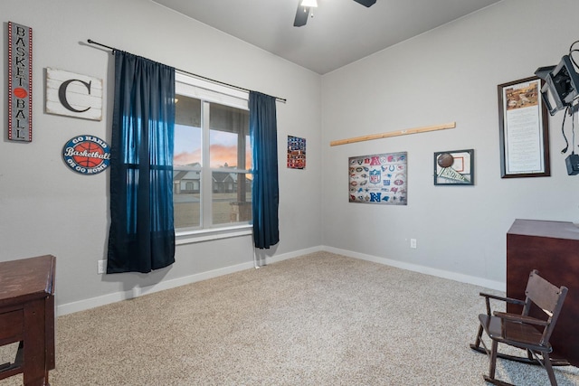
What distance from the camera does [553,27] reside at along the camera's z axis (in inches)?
99.3

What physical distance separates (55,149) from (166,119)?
3.20 feet

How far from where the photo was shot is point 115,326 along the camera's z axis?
211cm

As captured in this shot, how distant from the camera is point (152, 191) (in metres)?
2.73

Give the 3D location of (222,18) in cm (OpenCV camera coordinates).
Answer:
(-78, -202, 309)

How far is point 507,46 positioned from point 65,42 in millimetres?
4245

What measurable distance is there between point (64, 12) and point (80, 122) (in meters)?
0.95

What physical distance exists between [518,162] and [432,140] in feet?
2.92

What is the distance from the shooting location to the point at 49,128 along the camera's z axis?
2.27m

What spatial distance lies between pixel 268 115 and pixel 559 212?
3358mm

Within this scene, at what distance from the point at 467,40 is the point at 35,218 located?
4629 mm

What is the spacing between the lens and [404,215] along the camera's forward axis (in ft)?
11.8

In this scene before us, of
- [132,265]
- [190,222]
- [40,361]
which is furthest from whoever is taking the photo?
[190,222]

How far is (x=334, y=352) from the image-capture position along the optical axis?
5.84 ft

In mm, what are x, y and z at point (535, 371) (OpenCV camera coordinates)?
(1451, 1058, 1576)

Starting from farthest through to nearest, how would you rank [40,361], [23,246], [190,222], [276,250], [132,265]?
[276,250], [190,222], [132,265], [23,246], [40,361]

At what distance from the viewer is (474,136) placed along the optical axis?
299cm

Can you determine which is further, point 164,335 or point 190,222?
point 190,222

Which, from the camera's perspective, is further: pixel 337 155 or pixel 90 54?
pixel 337 155

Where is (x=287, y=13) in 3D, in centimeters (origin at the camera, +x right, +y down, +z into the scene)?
(-3, -199, 295)

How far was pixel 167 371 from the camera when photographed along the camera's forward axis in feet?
5.23

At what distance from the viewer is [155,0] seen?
9.18 ft

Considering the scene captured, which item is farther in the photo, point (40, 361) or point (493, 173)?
point (493, 173)
